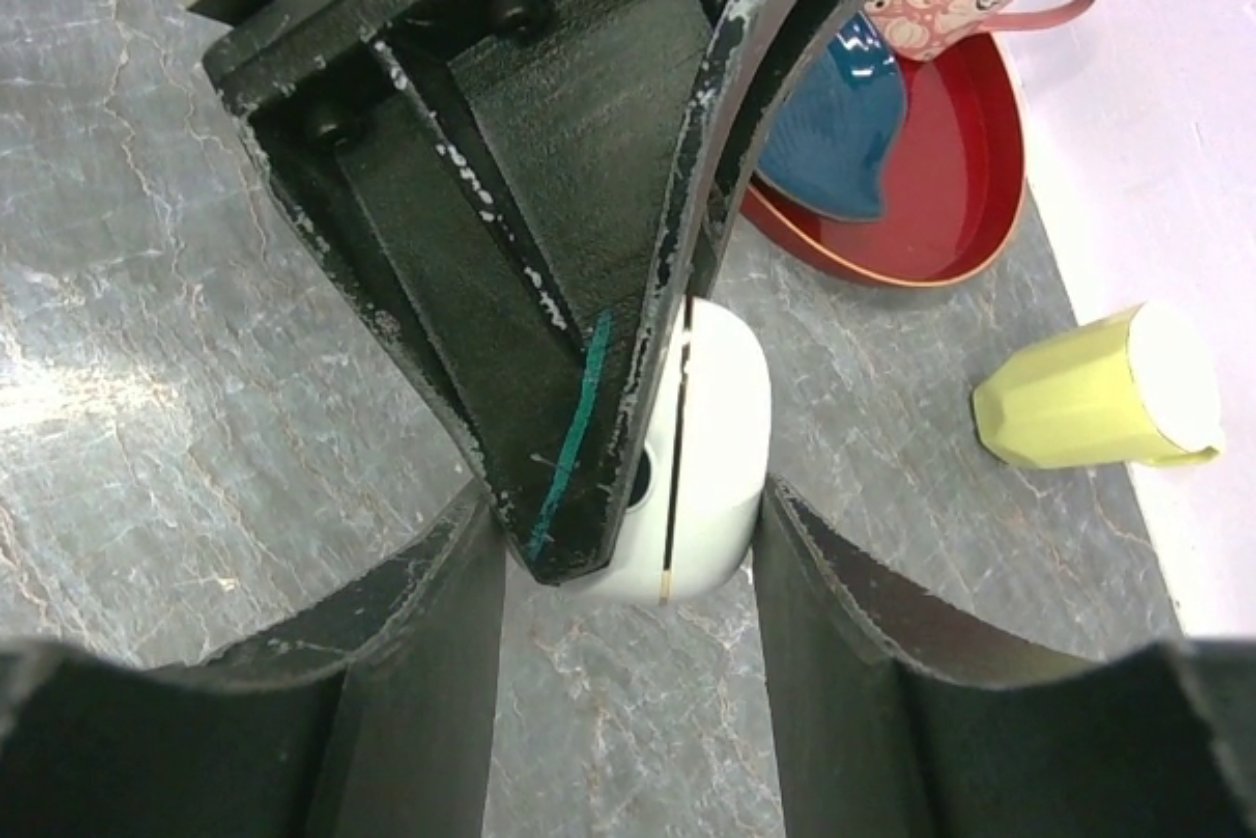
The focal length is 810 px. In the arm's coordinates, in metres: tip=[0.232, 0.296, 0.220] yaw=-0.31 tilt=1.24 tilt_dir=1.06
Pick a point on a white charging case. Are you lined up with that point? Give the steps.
White charging case: pixel (724, 417)
Where the gripper would land if it went straight down: (634, 500)
Gap right in the image ~ 0.001 m
Gap up in the image ~ 0.009 m
Image right, in the arm's axes = (cos(yaw), sin(yaw)) = (cos(-0.31), sin(-0.31)) = (0.952, -0.305)
Image up, in the arm's axes = (-sin(yaw), cos(yaw)) = (0.305, 0.952)
Move = gap right * image right + gap up * image up = 0.001 * (0.952, -0.305) + 0.009 * (0.305, 0.952) = (0.004, 0.008) m
Target = tip + move = (0.232, 0.296) + (0.004, 0.008) = (0.236, 0.304) m
Distance to move = sqrt(0.004**2 + 0.008**2) = 0.009 m
Lined up (within 0.02 m)? 0.009 < 0.02, so yes
